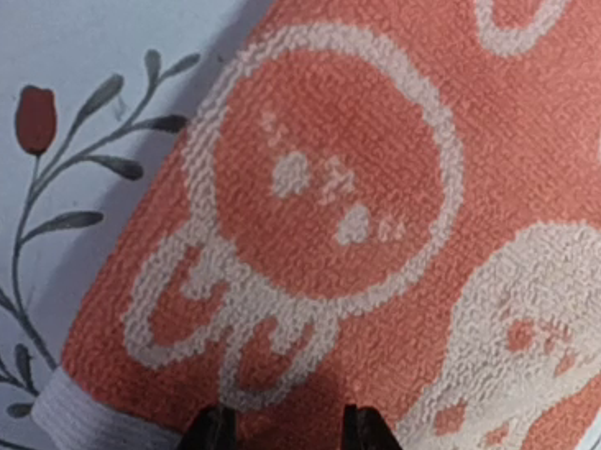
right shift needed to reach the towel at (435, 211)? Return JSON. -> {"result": true}
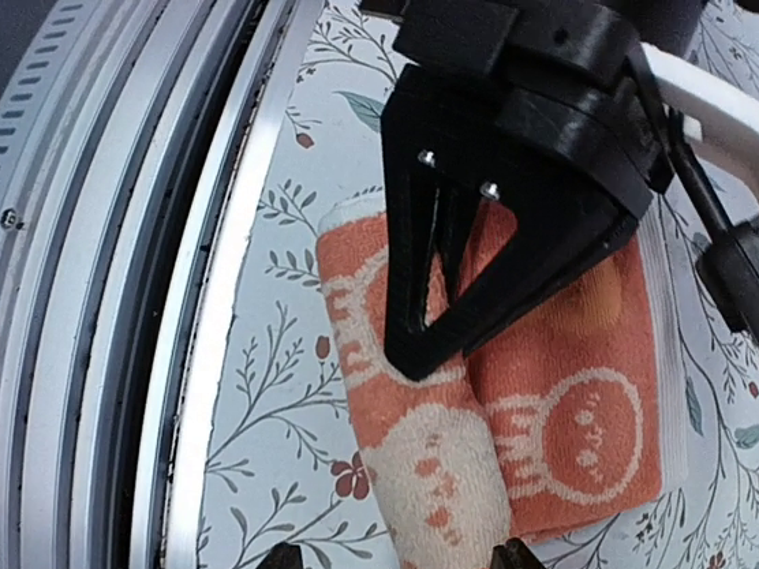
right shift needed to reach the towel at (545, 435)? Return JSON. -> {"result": true}
